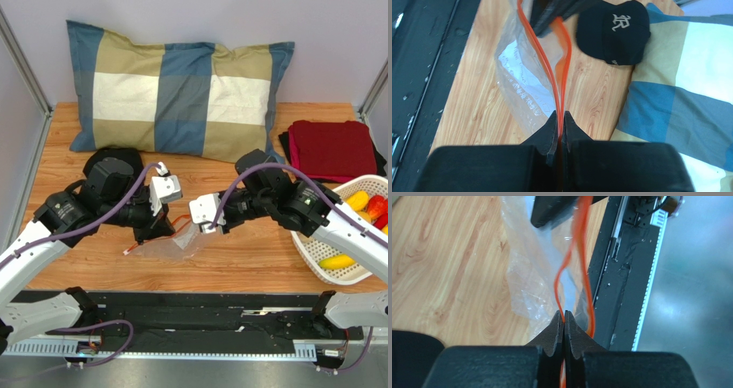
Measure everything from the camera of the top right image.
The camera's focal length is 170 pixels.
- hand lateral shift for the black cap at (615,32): Right: 14.5 cm.
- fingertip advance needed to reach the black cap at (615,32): 32.7 cm.
